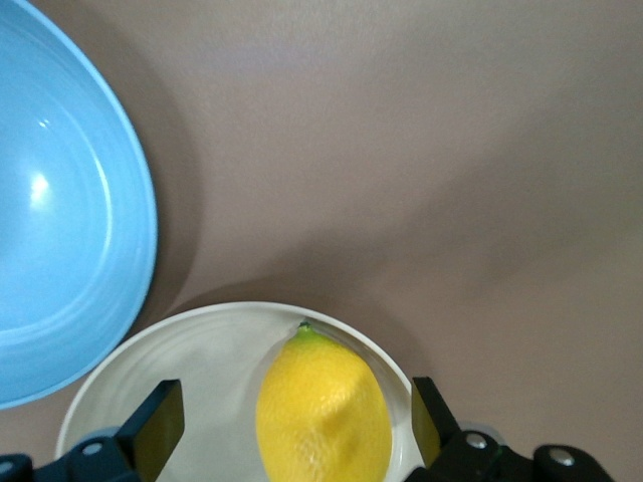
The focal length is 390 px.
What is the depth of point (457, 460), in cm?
9.6
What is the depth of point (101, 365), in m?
0.179
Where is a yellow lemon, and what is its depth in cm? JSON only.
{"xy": [323, 412], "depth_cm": 15.9}
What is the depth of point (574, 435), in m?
0.236
